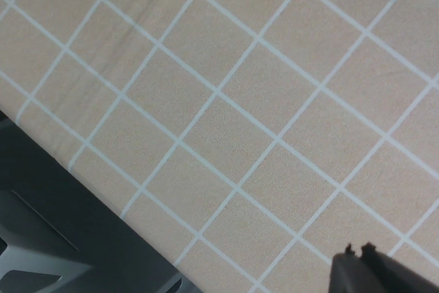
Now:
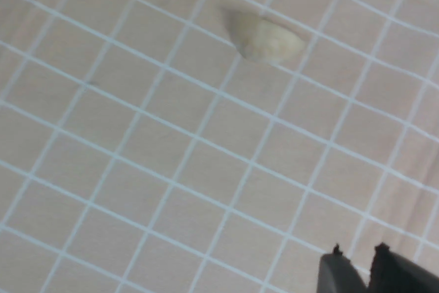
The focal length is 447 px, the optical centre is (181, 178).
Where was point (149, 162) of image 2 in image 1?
[366, 103]
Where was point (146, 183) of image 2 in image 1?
[354, 129]
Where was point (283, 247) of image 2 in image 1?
out of view
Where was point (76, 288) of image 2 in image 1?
[243, 227]
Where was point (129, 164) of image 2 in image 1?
[340, 101]
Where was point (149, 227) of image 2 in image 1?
[344, 183]
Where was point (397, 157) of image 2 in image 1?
out of view
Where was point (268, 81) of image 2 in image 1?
out of view
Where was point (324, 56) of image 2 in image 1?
out of view
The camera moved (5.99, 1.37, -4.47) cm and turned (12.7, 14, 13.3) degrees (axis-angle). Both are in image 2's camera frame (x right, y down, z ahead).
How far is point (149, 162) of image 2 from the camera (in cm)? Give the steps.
Same point in image 1: (366, 103)
Lens distortion: small
Without the rotation = (366, 103) rotated by (-12.7, -14, -13.3) degrees = (237, 179)
Disparity in x = 237 − 149 = 88 px
Pixels from centre = 237 − 181 = 56 px
Depth = (focal length × move right − pixels from centre × move ahead) / disparity = (447 × 5.99 − 56 × (-4.47)) / 88 = (2677.53 − (-250.32)) / 88 = 2927.85 / 88 = 33.3 cm
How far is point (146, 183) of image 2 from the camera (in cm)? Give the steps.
Same point in image 1: (354, 129)
Lens distortion: small
Without the rotation = (354, 129) rotated by (-12.7, -14, -13.3) degrees = (233, 204)
Disparity in x = 233 − 146 = 87 px
Pixels from centre = 233 − 181 = 52 px
Depth = (focal length × move right − pixels from centre × move ahead) / disparity = (447 × 5.99 − 52 × (-4.47)) / 87 = (2677.53 − (-232.44)) / 87 = 2909.97 / 87 = 33.4 cm
